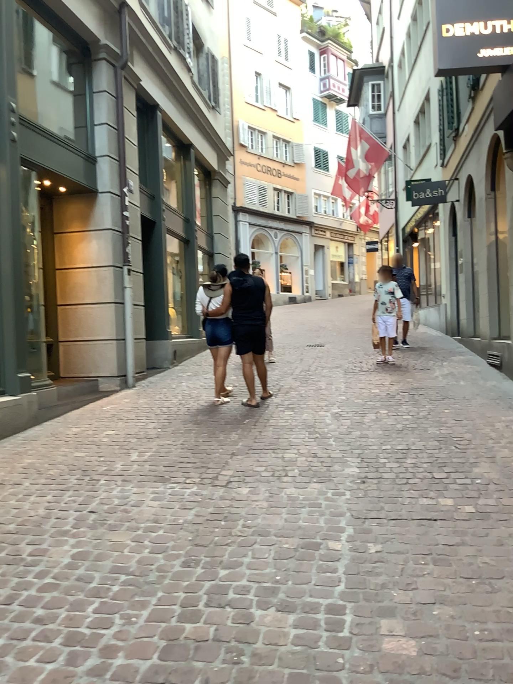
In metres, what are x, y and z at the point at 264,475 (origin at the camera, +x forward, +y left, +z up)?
(3.88, -0.06, -0.96)

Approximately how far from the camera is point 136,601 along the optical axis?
238cm

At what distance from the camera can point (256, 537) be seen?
292 cm

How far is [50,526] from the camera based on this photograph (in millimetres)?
3168

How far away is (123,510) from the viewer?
3.36m

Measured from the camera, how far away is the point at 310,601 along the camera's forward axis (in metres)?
2.30

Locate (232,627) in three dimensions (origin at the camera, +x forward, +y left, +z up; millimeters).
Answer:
(2148, 87, -1108)

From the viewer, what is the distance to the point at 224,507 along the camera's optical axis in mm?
3336

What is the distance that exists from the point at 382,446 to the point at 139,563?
2290 mm

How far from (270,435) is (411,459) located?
130 cm

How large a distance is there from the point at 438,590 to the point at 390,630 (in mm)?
351

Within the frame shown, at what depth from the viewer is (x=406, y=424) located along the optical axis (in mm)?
4918

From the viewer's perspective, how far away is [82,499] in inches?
140

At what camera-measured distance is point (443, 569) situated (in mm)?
2486

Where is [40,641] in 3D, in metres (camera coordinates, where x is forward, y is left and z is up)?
(2.14, 0.81, -1.16)

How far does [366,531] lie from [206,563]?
2.76 ft
